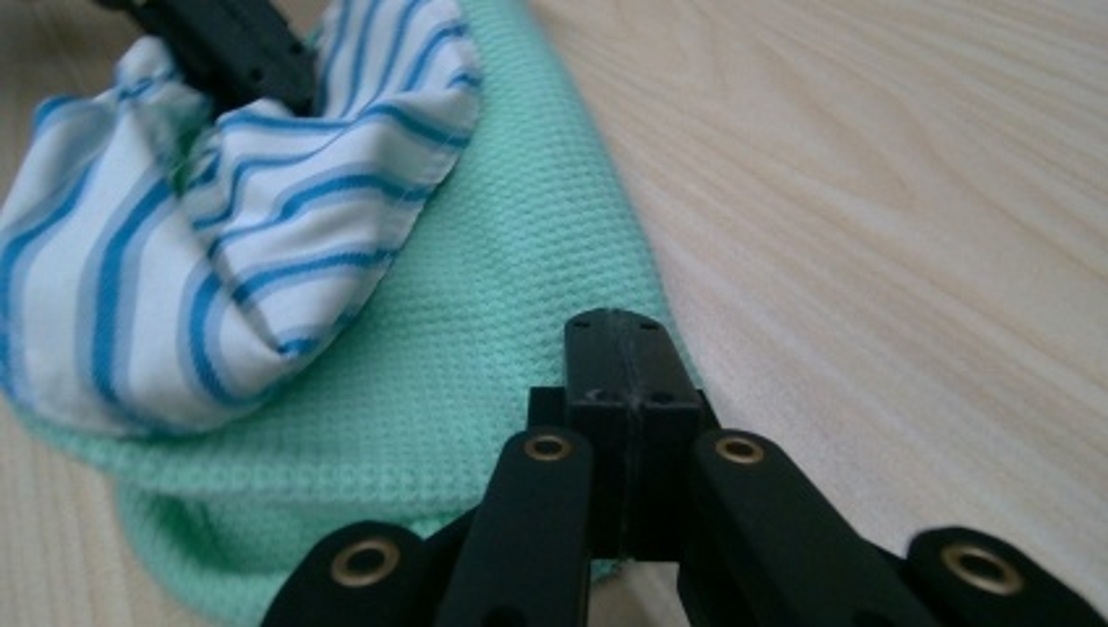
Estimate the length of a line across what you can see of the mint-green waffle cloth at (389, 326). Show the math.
Real size: about 11.3 cm
Endpoints: (142, 558), (595, 135)
Apparent size = sqrt((595 - 142)^2 + (558 - 135)^2) = 620 px
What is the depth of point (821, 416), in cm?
10.8
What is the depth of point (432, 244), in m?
0.117
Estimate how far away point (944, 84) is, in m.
0.148
